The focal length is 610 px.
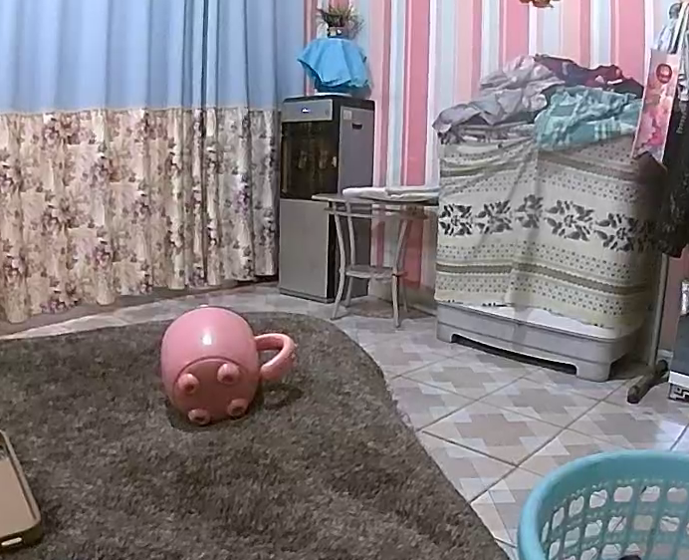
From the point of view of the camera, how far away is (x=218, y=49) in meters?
2.947

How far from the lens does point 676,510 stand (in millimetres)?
391

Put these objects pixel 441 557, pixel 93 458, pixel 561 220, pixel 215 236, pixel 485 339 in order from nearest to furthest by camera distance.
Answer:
1. pixel 441 557
2. pixel 93 458
3. pixel 561 220
4. pixel 485 339
5. pixel 215 236

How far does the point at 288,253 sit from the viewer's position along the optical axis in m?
3.195

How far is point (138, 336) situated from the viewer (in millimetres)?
596

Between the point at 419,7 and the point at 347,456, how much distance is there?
289.4cm

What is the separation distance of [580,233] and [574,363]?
18.05 inches

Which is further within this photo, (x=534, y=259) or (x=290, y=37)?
(x=290, y=37)

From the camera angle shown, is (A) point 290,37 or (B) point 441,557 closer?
(B) point 441,557

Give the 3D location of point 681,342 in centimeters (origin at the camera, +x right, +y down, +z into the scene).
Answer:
(114.9, 17.5, 186.6)

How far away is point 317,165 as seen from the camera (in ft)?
10.008

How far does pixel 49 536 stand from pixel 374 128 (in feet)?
9.835

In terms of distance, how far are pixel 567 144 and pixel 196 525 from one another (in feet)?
6.265

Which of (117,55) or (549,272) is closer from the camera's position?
(549,272)

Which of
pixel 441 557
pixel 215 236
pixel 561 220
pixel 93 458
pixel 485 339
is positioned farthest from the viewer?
pixel 215 236

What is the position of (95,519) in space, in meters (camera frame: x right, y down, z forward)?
(-0.144, 0.132, 0.310)

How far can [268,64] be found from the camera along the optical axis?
317.6 cm

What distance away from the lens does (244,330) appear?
0.473 meters

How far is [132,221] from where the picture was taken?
2.822 metres

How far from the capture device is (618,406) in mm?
1787

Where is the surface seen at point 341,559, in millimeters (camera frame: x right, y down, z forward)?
(-2, 135, 277)

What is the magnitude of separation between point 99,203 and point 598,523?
2.702 metres

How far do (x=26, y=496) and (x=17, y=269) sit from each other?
2483 millimetres
